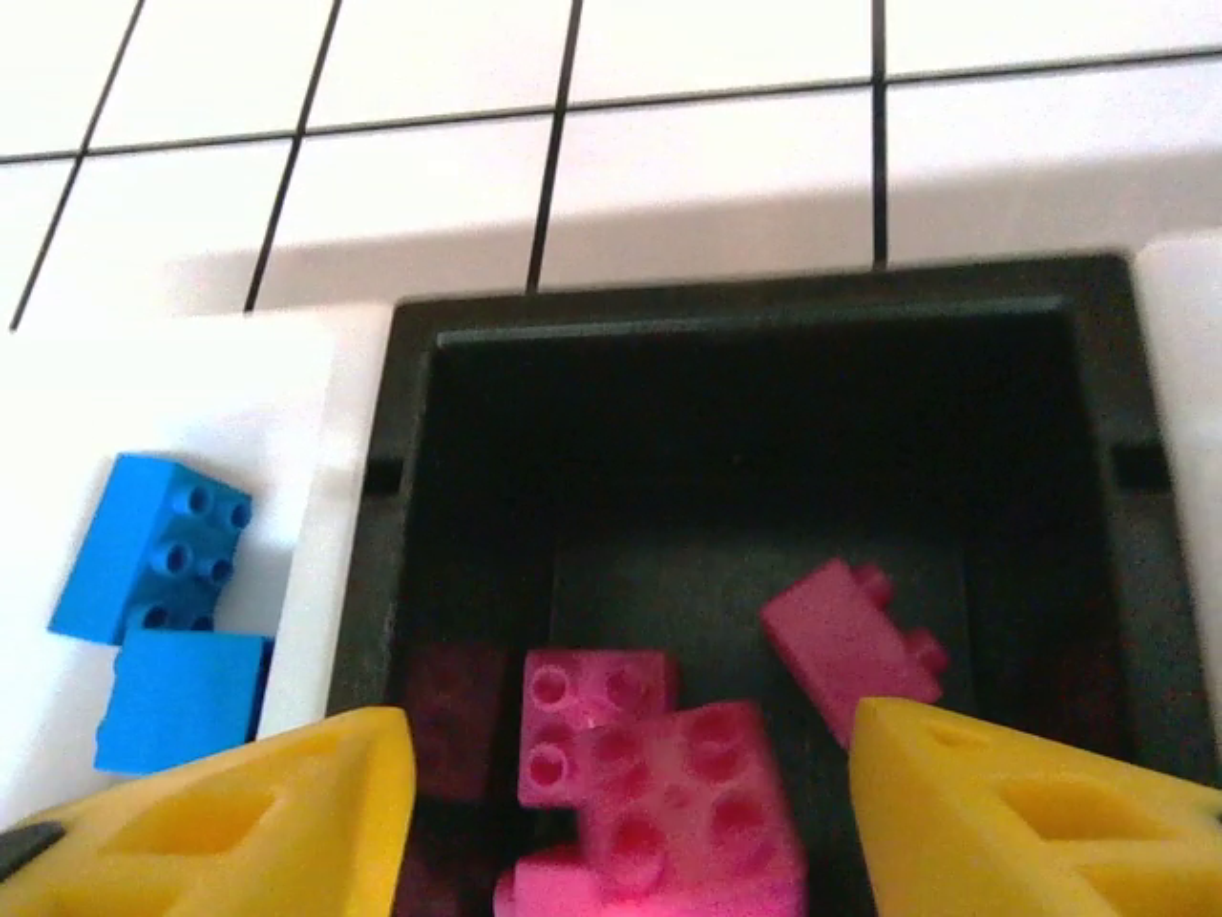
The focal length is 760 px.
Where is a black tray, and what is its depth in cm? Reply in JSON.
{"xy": [745, 297], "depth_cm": 12.2}
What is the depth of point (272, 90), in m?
0.282
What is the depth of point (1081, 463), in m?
0.107
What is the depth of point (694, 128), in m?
0.232
